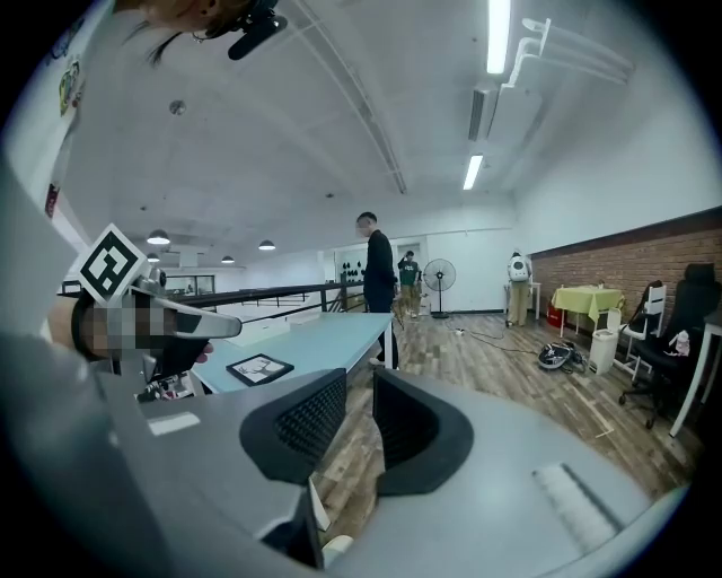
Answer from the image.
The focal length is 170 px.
How far does the point at column 450, row 307 lie from the point of view of this shot?
415 centimeters
Which has the larger distance to the camera, the point at column 223, row 352 or the point at column 498, row 220?
the point at column 498, row 220
Need depth of the point at column 464, row 159 from the camera.
276 centimeters
Report the depth value at the point at column 421, row 359.
201 centimeters
Which is at a greater distance from the camera, the point at column 437, row 359 or the point at column 431, row 401?
the point at column 437, row 359
